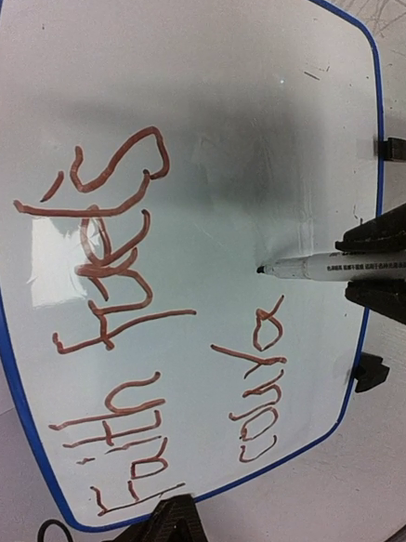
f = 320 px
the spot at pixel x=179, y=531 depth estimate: 6.4 inches
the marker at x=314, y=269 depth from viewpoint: 4.3 inches
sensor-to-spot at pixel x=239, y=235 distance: 5.3 inches
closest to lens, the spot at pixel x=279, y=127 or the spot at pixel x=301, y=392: the spot at pixel x=279, y=127
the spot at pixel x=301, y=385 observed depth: 7.1 inches
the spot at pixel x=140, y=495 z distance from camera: 5.7 inches
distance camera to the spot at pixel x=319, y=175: 5.8 inches
